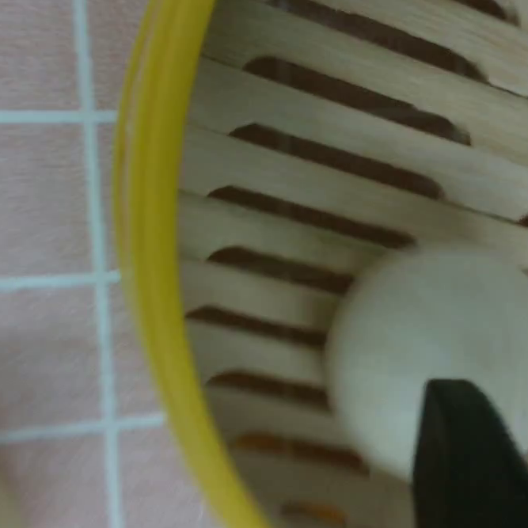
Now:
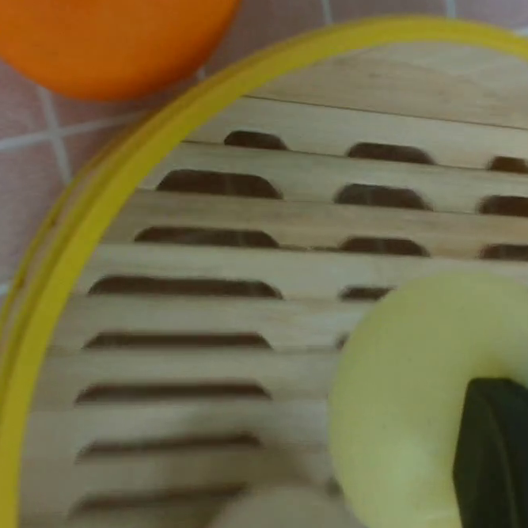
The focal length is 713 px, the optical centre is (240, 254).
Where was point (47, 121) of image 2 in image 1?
out of view
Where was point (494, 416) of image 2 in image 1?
on the gripper
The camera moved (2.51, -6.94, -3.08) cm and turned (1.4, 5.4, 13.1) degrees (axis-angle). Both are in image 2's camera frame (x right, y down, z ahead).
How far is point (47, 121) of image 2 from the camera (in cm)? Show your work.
In image 1: out of view, so can't triangulate
Depth ≈ 19.2 cm
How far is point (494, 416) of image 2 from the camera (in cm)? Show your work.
In image 1: it moves with the camera, so can't triangulate
Depth ≈ 10.2 cm
